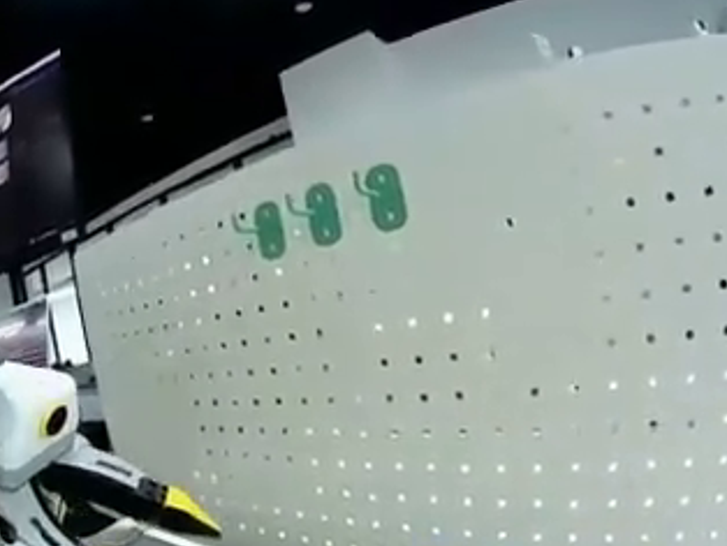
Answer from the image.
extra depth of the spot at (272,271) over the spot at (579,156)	4.4 in
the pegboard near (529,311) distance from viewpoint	11.4 in
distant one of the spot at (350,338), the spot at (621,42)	the spot at (621,42)
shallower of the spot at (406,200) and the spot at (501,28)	the spot at (406,200)
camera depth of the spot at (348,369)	13.8 in
